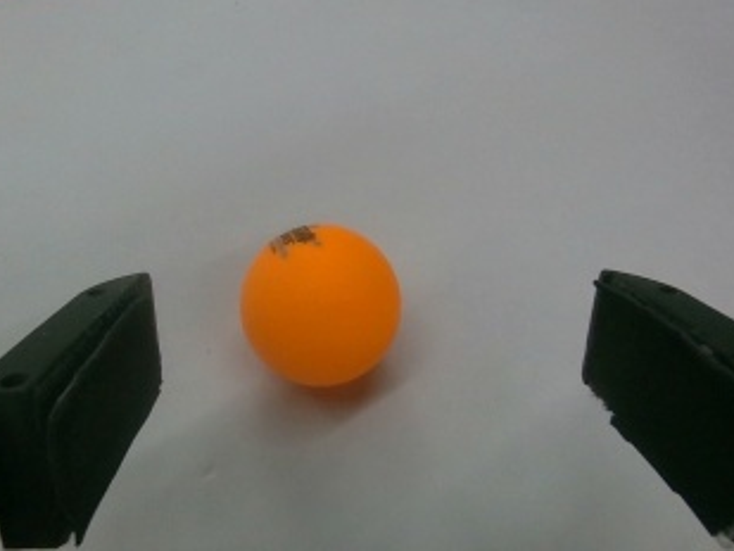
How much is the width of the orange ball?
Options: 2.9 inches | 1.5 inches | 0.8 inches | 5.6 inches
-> 1.5 inches
